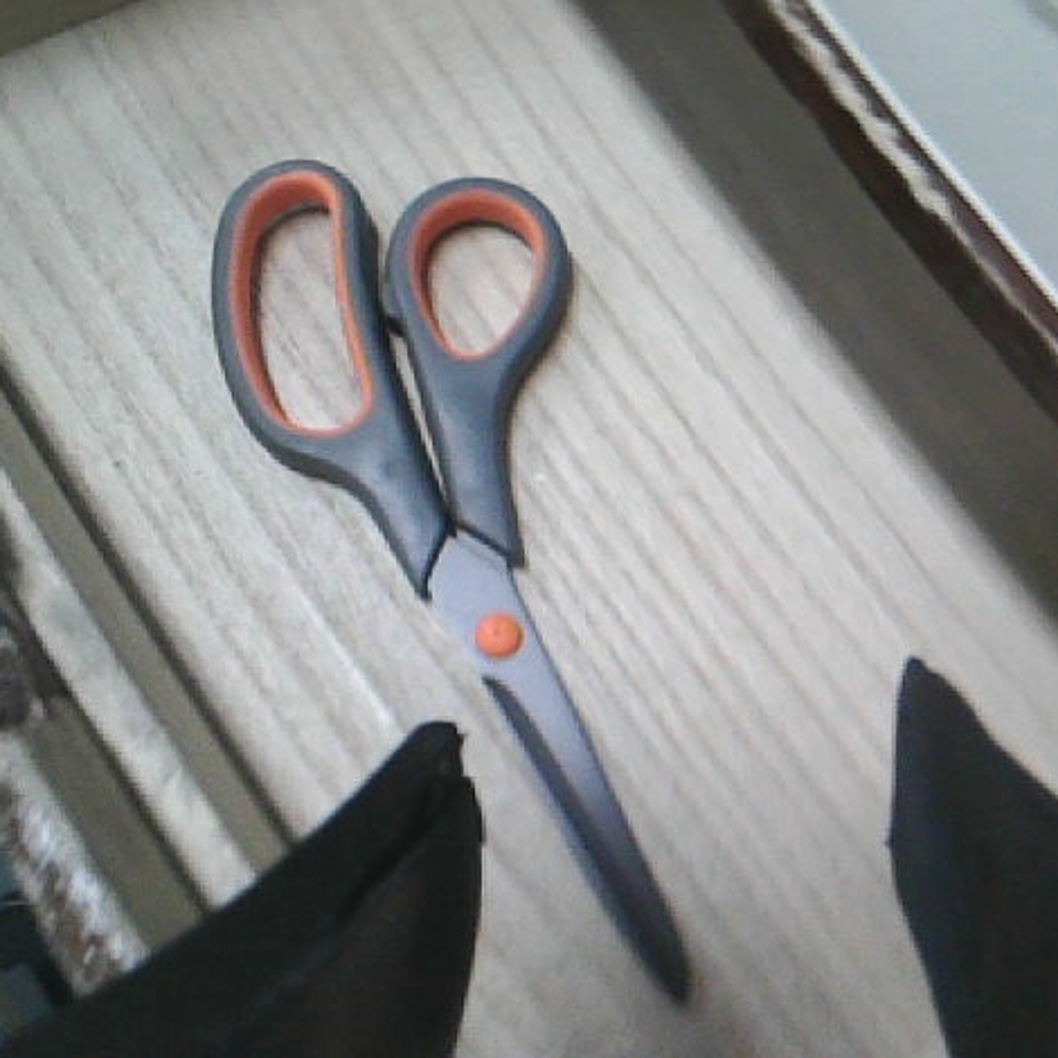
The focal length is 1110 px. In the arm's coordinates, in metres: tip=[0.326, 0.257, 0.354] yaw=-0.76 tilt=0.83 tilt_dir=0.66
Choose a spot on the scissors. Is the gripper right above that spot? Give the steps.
Scissors: at (455, 541)
Spot straight below the gripper: (608, 905)
Gap right in the picture ≈ -0.034 m
Gap up in the picture ≈ 0.071 m
Picture right, in the arm's axes = (cos(yaw), sin(yaw)) = (cos(-0.76), sin(-0.76)) = (0.725, -0.689)
Picture up, in the arm's axes = (-sin(yaw), cos(yaw)) = (0.689, 0.725)
Move = gap right × picture right + gap up × picture up = -0.034 × (0.725, -0.689) + 0.071 × (0.689, 0.725) = (0.024, 0.075) m
Target = tip + move = (0.326, 0.257) + (0.024, 0.075) = (0.350, 0.332) m
Distance to move = √(0.024² + 0.075²) = 0.079 m
Lined up (within 0.02 m)? 0.079 ≥ 0.02, so no
